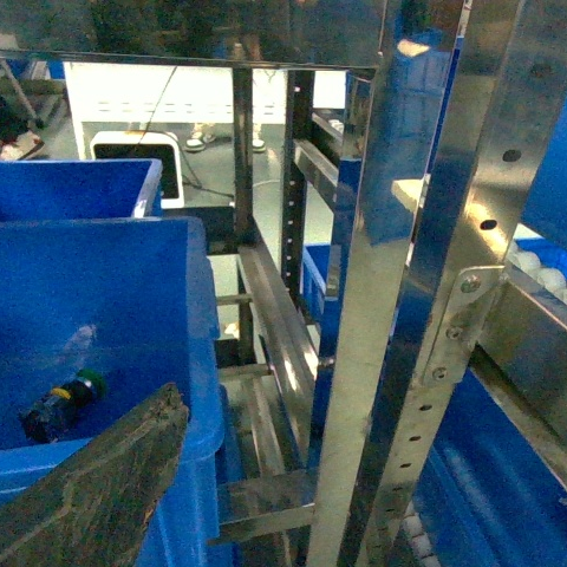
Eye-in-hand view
- Next, the distance between the green button and the steel shelf post. Measure in metres.
- approx. 0.400 meters
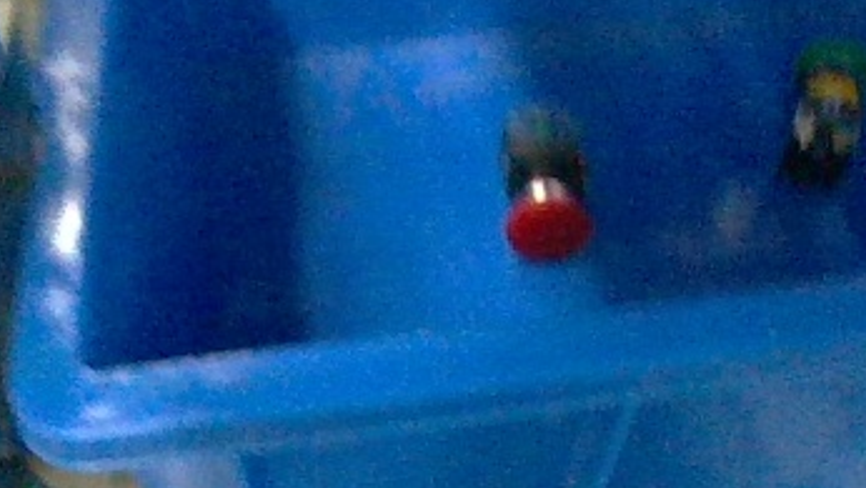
- Next, the distance between the red-capped button at <544, 206> and the large blue tote. Measure in metres.
- approx. 0.250 meters
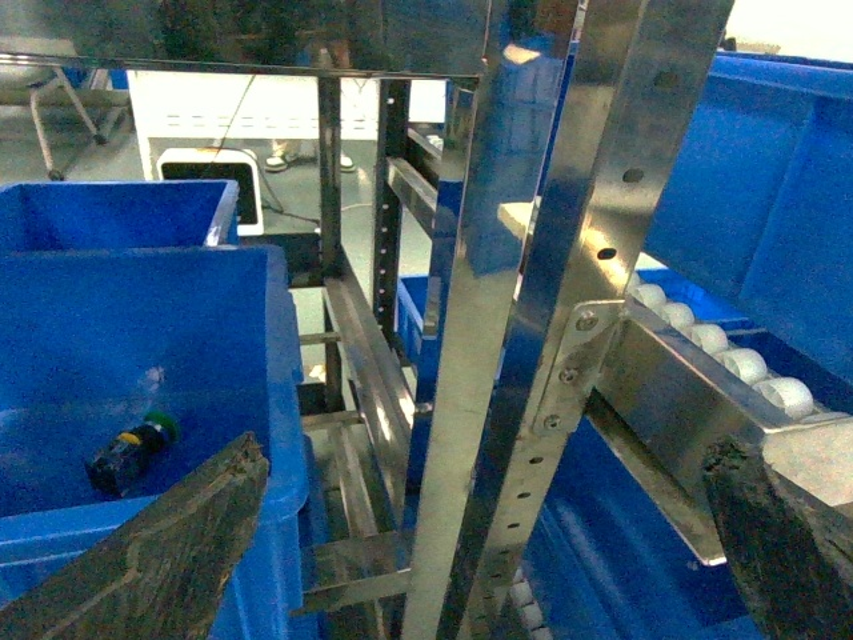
- Next, the distance between the green button and the steel shelf post. Measure in metres.
- approx. 0.376 meters
